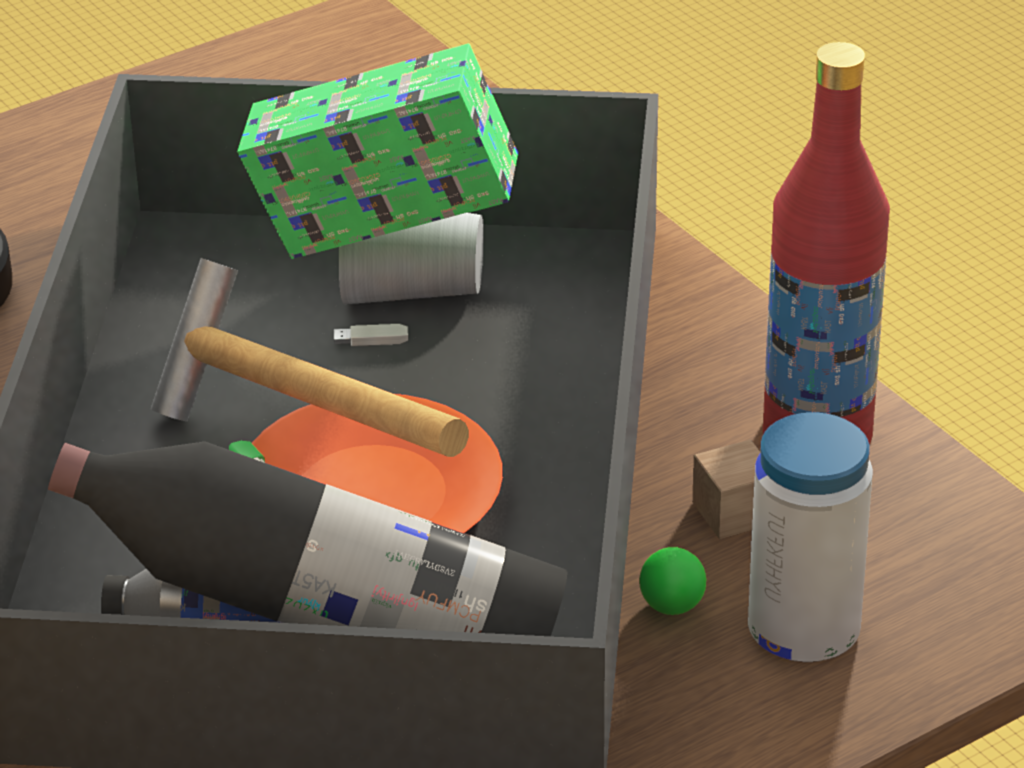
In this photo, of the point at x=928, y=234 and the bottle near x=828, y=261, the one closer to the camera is the bottle near x=828, y=261.
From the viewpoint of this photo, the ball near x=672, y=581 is 1.91 m away.
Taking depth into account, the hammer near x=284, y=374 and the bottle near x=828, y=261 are 0.36 m apart.
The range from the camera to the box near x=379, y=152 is 2.07 m.
